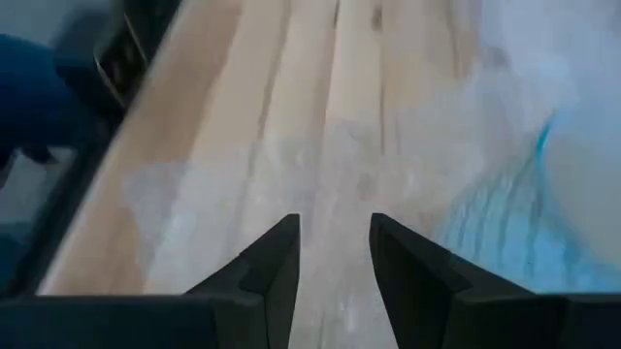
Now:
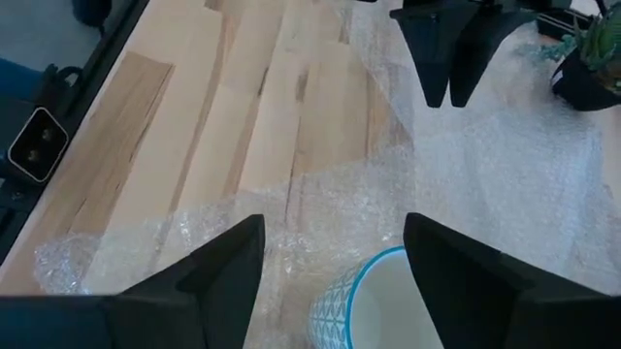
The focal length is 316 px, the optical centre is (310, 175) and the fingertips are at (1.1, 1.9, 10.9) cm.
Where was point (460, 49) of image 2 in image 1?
out of view
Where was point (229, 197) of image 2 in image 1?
[318, 124]
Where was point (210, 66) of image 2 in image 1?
out of view
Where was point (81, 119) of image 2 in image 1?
[155, 48]
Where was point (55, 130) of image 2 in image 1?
[135, 52]
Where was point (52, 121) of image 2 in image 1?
[133, 39]
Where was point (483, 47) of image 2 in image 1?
out of view
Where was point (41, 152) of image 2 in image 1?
[123, 72]
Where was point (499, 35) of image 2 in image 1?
out of view
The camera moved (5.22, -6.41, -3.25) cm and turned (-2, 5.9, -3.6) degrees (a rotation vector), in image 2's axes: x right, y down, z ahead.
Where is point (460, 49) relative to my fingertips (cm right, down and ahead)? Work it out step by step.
Match in image 1: out of view, so can't triangulate
Depth by eye ≈ 22.8 cm
Right of the camera = (x − centre x) × depth / focal length = (460 − 310) × 22.8 / 316 = 10.8 cm
Down from the camera = (y − centre y) × depth / focal length = (49 − 175) × 22.8 / 316 = -9.1 cm
From the fingertips = (right, down, depth) − fingertips = (10.8, -9.1, 22.8) − (1.1, 1.9, 10.9) = (9.7, -11.0, 11.9) cm
Between the fingers? no
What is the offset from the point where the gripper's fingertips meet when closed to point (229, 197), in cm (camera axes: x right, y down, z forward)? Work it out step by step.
Match in image 1: (318, 124)
Lens distortion: small
Corrected for the turn = (318, 124) rotated by (2, -5.9, 3.6) degrees = (289, 112)
Parallax in y = 112 − 197 = -85 px
Pixels from centre = 112 − 175 = -63 px
Depth = (focal length × move down − pixels from centre × move ahead) / parallax = (316 × (-6.41) − (-63) × (-3.25)) / (-85) = (-2025.56 − 204.75) / (-85) = -2230.31 / (-85) = 26.2 cm
Right of the camera = (x − centre x) × depth / focal length = (229 − 310) × 26.2 / 316 = -6.7 cm
Down from the camera = (y − centre y) × depth / focal length = (197 − 175) × 26.2 / 316 = 1.8 cm
From the fingertips = (right, down, depth) − fingertips = (-6.7, 1.8, 26.2) − (1.1, 1.9, 10.9) = (-7.8, -0.1, 15.3) cm
Between the fingers? no
